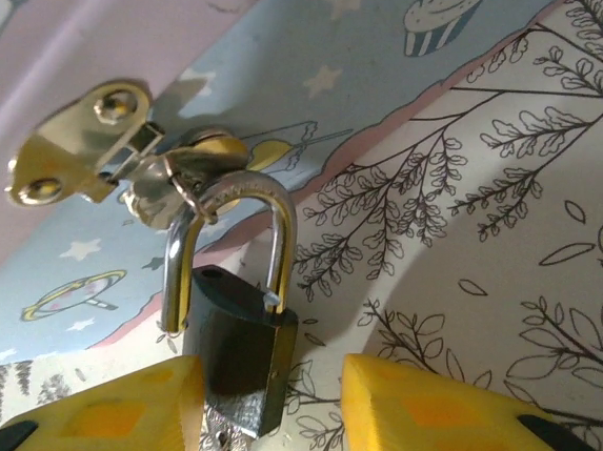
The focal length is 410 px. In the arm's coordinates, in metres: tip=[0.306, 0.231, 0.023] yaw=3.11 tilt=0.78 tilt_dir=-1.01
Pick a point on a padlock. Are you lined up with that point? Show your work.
Padlock: pixel (241, 347)
Where the gripper would land if lowered straight down: (274, 375)
Offset right in the image ≈ -0.003 m
Offset up in the image ≈ 0.007 m
Image right, in the arm's axes = (cos(yaw), sin(yaw)) = (cos(3.11), sin(3.11)) = (-1.000, 0.032)
Image up, in the arm's axes = (-sin(yaw), cos(yaw)) = (-0.032, -1.000)
Move = offset right · image right + offset up · image up = -0.003 · (-1.000, 0.032) + 0.007 · (-0.032, -1.000) = (0.003, -0.007) m
Target = tip + move = (0.306, 0.231) + (0.003, -0.007) = (0.309, 0.224) m
Length of the move = √(0.003² + (-0.007)²) = 0.008 m
Lined up (within 0.02 m)? 0.008 < 0.02, so yes
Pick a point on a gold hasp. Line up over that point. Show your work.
Gold hasp: pixel (81, 144)
Where the gripper would land if lowered straight down: (274, 375)
Offset right in the image ≈ -0.002 m
Offset up in the image ≈ 0.039 m
Image right, in the arm's axes = (cos(yaw), sin(yaw)) = (cos(3.11), sin(3.11)) = (-1.000, 0.032)
Image up, in the arm's axes = (-sin(yaw), cos(yaw)) = (-0.032, -1.000)
Move = offset right · image right + offset up · image up = -0.002 · (-1.000, 0.032) + 0.039 · (-0.032, -1.000) = (0.001, -0.039) m
Target = tip + move = (0.306, 0.231) + (0.001, -0.039) = (0.307, 0.192) m
Length of the move = √(0.001² + (-0.039)²) = 0.039 m
Lined up to begin with (within 0.02 m)? 0.039 ≥ 0.02, so no
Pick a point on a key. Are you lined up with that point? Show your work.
Key: pixel (223, 447)
Where the gripper would land if lowered straight down: (274, 375)
Offset right in the image ≈ -0.020 m
Offset up in the image ≈ -0.022 m
Image right, in the arm's axes = (cos(yaw), sin(yaw)) = (cos(3.11), sin(3.11)) = (-1.000, 0.032)
Image up, in the arm's axes = (-sin(yaw), cos(yaw)) = (-0.032, -1.000)
Move = offset right · image right + offset up · image up = -0.020 · (-1.000, 0.032) + (-0.022) · (-0.032, -1.000) = (0.021, 0.021) m
Target = tip + move = (0.306, 0.231) + (0.021, 0.021) = (0.327, 0.252) m
Length of the move = √(0.021² + 0.021²) = 0.030 m
Lined up (within 0.02 m)? 0.030 ≥ 0.02, so no
